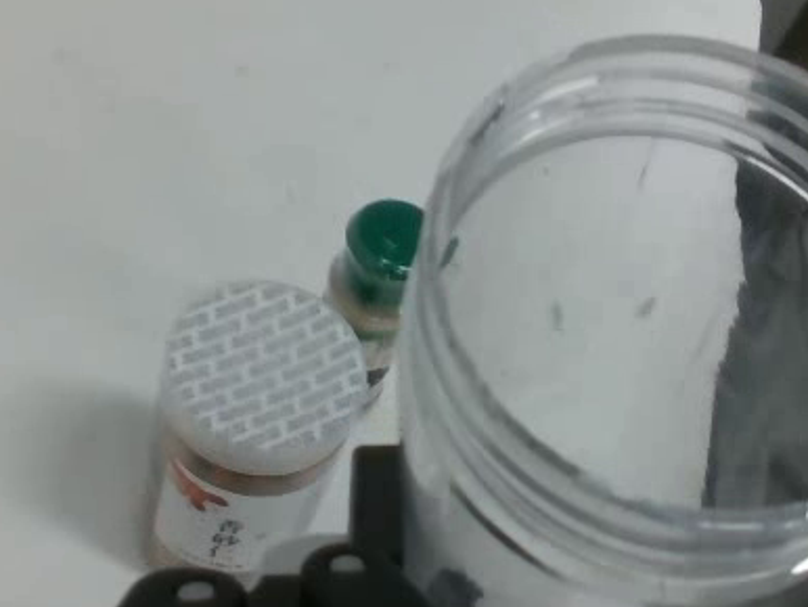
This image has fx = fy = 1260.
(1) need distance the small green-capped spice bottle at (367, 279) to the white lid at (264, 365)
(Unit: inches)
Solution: Somewhere around 3 in.
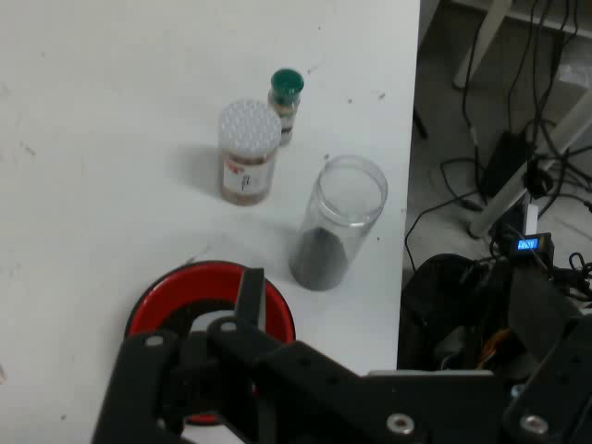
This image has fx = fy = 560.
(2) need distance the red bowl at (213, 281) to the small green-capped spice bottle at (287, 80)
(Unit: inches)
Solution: Somewhere around 9 in.
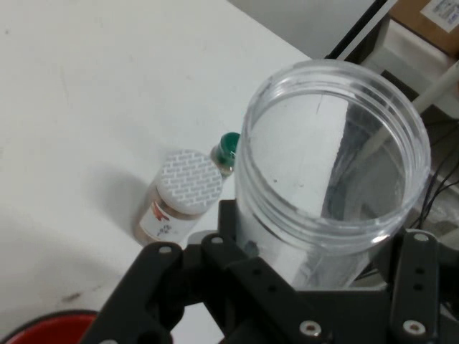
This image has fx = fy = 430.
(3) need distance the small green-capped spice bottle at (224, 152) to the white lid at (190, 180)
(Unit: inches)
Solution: Somewhere around 3 in.
